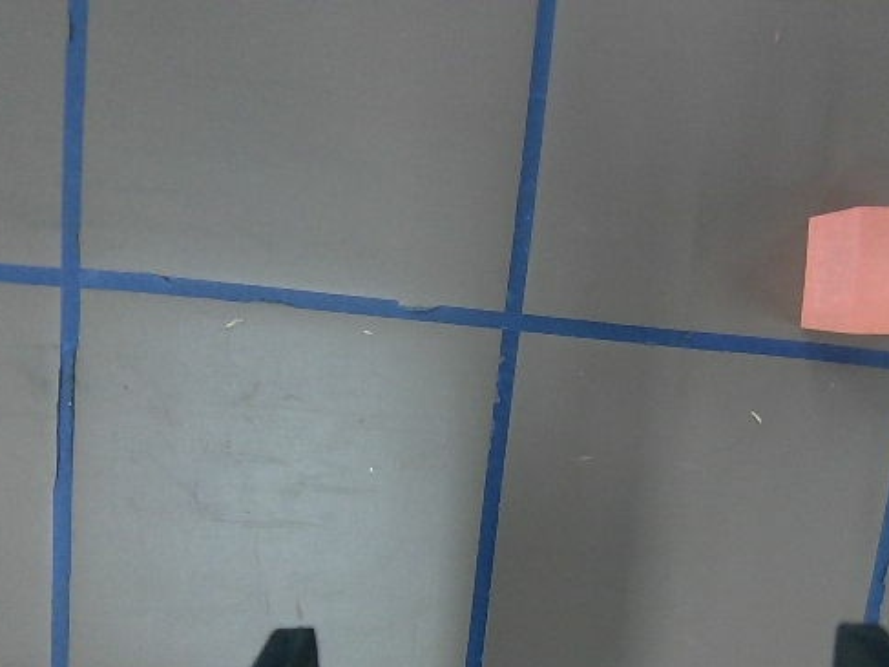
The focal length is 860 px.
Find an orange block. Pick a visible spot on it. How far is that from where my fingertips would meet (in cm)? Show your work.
Where the fingertips would meet: at (574, 643), depth ~ 15.9 cm
Orange block: at (866, 251), depth ~ 42.1 cm
Forward = object depth - fingertip depth = 42.1 - 15.9 = 26.2 cm
Right of the fingertips ~ 16.3 cm
Down from the fingertips ~ -13.0 cm
Total distance = sqrt(forward**2 + right**2 + down**2) = sqrt(26.2**2 + 16.3**2 + (-13.0)**2) = 33.5 cm
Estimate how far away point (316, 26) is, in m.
0.444
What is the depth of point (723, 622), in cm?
51.7
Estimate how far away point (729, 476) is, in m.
0.501
